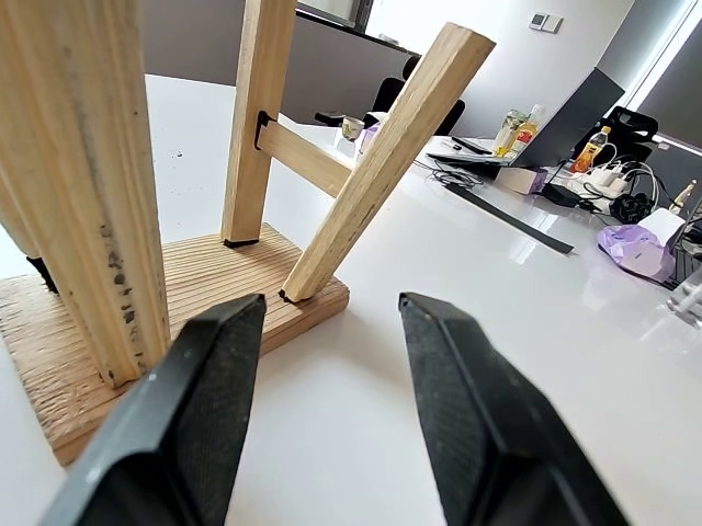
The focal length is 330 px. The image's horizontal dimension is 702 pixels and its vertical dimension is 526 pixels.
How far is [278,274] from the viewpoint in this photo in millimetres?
272

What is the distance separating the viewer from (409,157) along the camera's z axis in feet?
0.577

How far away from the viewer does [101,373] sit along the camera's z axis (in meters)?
0.163

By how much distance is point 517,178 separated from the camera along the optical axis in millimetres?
870

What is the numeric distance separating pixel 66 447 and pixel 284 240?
211 mm

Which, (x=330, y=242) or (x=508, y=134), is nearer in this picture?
(x=330, y=242)

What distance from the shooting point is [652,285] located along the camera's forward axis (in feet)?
2.011

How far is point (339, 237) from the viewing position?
208mm

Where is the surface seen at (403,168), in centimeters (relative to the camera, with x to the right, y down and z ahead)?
(3.1, -6.2, 18.0)

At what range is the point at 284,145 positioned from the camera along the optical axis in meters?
0.226

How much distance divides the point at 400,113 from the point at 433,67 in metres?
0.023

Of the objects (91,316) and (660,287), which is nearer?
(91,316)

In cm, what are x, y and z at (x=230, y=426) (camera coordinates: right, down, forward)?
(-2.6, 3.2, 7.5)

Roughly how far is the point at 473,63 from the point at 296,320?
185 mm

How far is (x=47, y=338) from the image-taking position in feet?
0.592

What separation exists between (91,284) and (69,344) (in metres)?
0.088

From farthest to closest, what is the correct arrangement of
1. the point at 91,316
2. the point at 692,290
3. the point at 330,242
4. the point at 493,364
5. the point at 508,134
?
the point at 508,134 > the point at 692,290 > the point at 330,242 > the point at 91,316 > the point at 493,364

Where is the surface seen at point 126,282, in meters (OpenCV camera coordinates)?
(-0.085, 0.000, 0.130)

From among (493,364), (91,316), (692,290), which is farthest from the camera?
(692,290)

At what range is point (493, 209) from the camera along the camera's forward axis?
0.688 m

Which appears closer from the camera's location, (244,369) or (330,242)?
(244,369)

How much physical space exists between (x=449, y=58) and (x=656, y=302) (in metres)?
0.642

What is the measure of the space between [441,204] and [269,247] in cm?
43.6
